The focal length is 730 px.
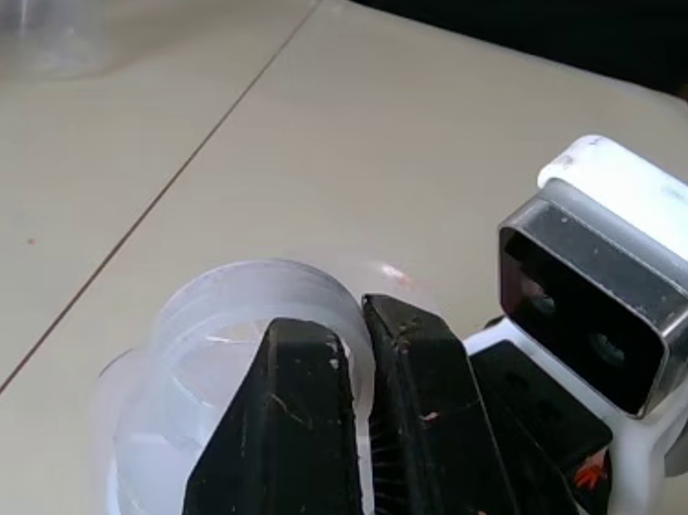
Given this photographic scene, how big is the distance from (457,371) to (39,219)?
36.4cm

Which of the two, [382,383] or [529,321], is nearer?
[382,383]

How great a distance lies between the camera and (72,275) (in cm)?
36.4

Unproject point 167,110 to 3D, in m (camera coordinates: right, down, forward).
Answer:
(-0.127, -0.106, 0.512)

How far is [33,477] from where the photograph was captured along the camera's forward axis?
275 mm

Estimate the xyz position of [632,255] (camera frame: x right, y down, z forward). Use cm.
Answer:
(5.3, 0.0, 14.0)

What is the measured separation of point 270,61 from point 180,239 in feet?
0.872

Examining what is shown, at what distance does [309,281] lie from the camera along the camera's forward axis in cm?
10.3

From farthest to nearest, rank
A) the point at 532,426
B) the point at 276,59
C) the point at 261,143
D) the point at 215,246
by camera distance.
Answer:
the point at 276,59 > the point at 261,143 > the point at 215,246 > the point at 532,426

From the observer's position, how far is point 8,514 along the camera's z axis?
0.261 m

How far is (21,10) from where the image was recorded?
1.586 ft

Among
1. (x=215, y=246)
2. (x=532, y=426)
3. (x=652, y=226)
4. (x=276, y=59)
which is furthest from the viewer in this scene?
(x=276, y=59)

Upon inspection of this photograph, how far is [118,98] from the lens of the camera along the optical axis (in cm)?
50.9

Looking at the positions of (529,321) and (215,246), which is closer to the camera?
(529,321)

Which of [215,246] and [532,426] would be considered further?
[215,246]

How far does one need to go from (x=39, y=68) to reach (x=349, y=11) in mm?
378

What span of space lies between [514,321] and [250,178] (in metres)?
0.319

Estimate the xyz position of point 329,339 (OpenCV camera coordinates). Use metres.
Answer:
(-0.002, 0.009, 0.082)

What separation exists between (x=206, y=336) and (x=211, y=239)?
12.57 inches

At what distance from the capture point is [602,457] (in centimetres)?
17.2

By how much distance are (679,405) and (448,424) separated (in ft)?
0.400

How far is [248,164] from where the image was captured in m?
0.485

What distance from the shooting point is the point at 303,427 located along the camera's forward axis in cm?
6.7
